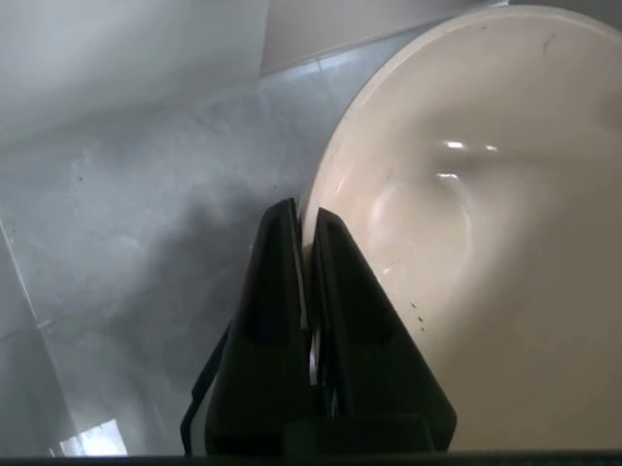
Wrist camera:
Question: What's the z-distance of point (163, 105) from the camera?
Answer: 453 mm

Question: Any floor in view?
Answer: yes

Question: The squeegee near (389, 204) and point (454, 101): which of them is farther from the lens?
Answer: no squeegee in view

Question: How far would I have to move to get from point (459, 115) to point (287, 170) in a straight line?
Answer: 534 mm

